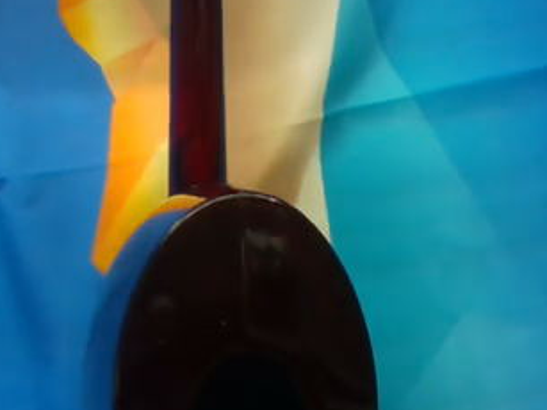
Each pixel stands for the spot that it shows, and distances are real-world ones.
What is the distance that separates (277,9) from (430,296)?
0.170 metres

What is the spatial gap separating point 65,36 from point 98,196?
3.23 inches

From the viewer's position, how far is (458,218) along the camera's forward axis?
431 mm

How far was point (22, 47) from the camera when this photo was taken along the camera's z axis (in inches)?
15.62

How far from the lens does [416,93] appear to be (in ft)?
1.401

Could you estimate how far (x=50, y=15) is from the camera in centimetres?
39.9

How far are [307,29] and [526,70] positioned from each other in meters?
0.122

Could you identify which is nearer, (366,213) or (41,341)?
(41,341)

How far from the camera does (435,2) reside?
1.404ft

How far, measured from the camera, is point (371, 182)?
1.391 ft

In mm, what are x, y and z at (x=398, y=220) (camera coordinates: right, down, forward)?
(66, 8, 426)

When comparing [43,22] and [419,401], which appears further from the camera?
[419,401]

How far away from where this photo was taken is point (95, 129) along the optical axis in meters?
0.400

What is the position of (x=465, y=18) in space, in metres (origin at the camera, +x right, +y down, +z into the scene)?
(0.102, -0.099, 0.431)

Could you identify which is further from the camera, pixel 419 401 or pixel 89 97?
pixel 419 401

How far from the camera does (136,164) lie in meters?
0.400

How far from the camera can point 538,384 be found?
436 millimetres

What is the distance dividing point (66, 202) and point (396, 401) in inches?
7.86

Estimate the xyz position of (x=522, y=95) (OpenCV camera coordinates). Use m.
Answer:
(0.133, -0.059, 0.436)

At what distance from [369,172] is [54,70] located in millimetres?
169

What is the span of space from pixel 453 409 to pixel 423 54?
188 mm
